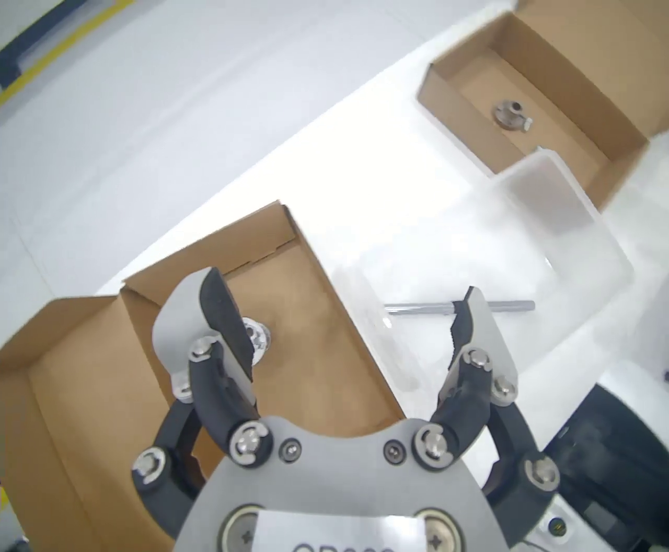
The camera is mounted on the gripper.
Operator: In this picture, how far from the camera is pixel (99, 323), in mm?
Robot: ~276 millimeters
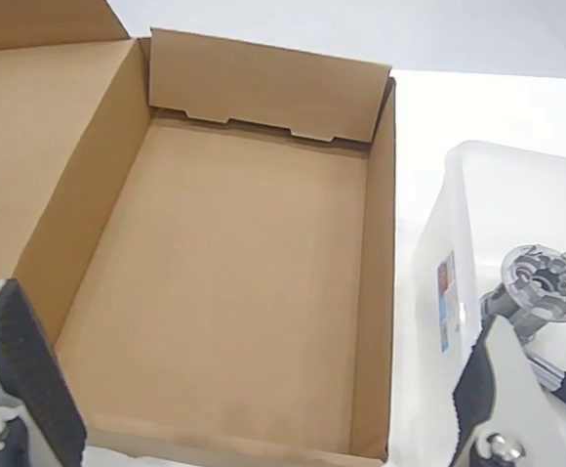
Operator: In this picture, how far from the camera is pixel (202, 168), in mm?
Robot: ~402 millimeters
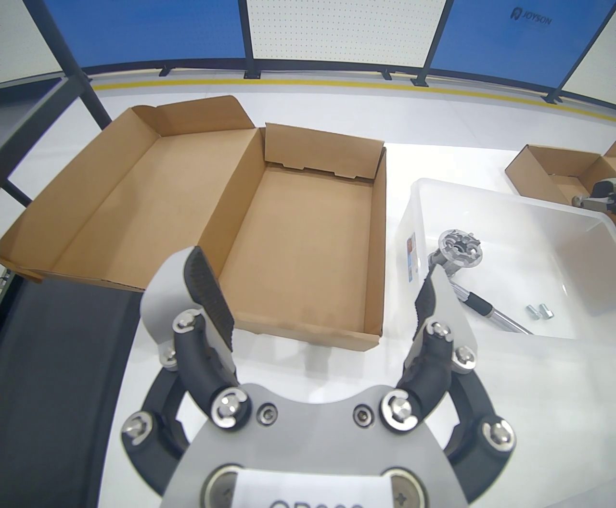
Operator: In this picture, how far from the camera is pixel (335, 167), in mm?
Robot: ~398 millimeters
